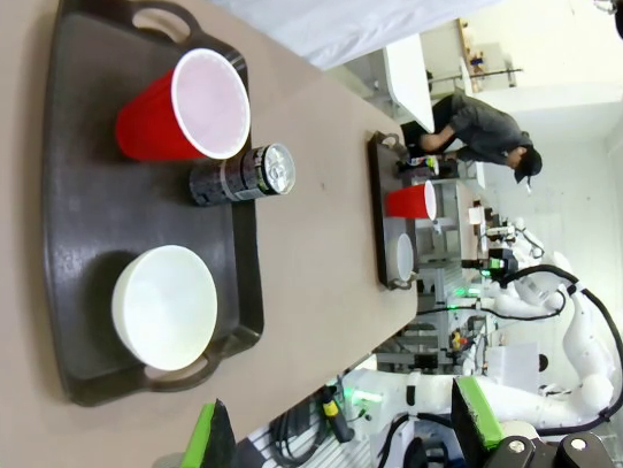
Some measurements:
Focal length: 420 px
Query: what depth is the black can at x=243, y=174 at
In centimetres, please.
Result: 44.9 centimeters
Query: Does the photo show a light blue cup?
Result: no
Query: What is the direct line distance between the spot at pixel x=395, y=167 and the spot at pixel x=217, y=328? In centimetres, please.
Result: 78.4 centimeters
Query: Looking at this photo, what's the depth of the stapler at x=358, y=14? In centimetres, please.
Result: no stapler in view
